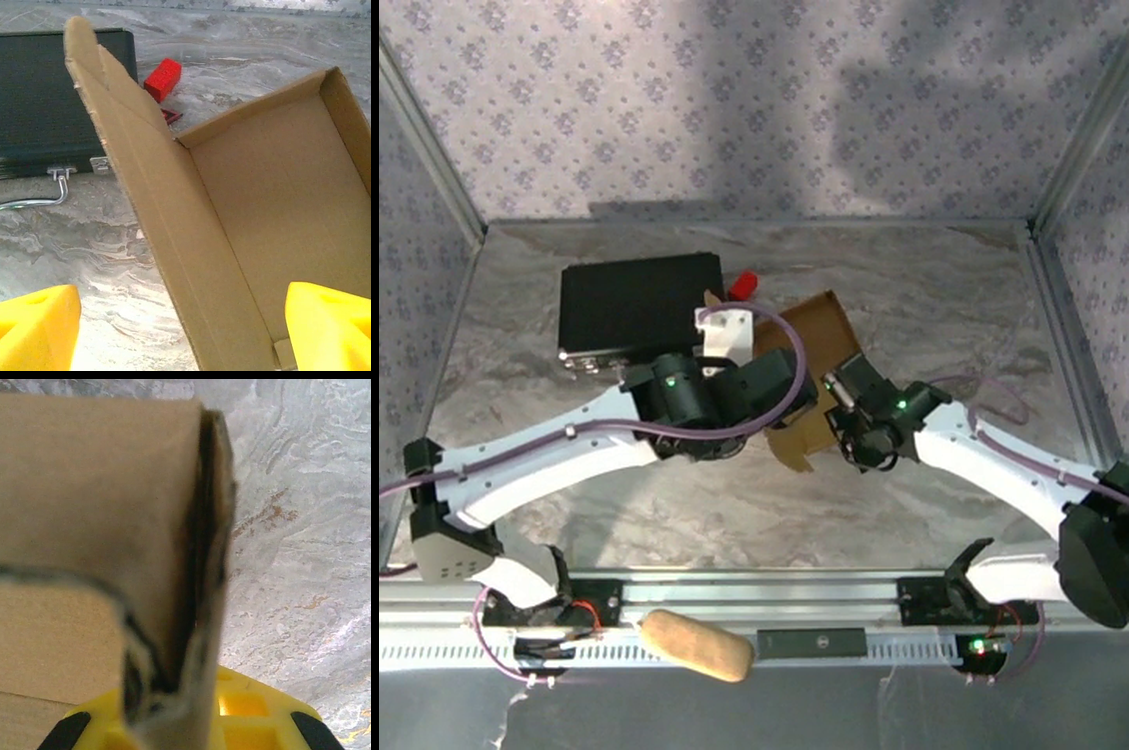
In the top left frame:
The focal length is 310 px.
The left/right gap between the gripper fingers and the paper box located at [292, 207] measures 4.2 inches right.
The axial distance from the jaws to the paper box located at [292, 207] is 7.6 inches.
